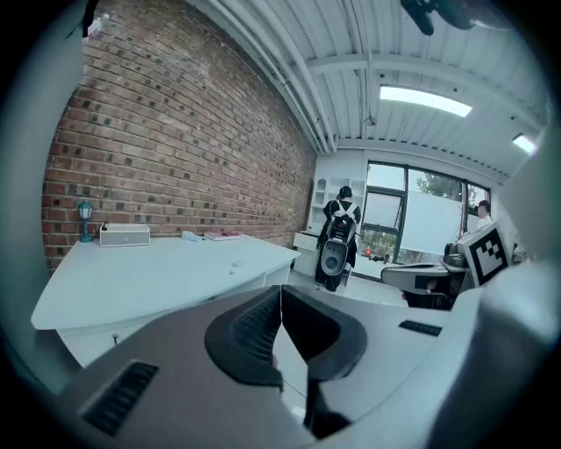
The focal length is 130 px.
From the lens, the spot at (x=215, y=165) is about 35.0 in away.
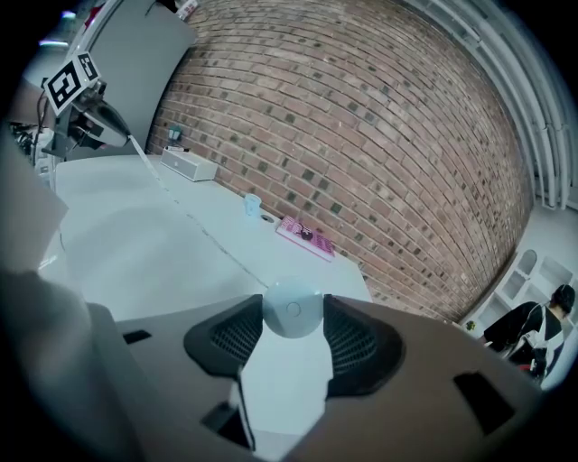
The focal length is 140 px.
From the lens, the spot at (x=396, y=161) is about 18.3 in away.
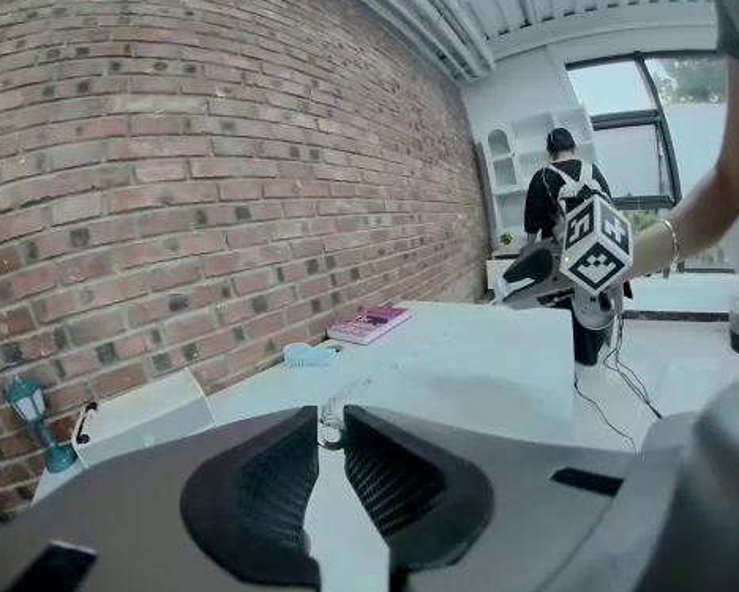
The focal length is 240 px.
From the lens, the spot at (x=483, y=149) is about 78.9 in away.
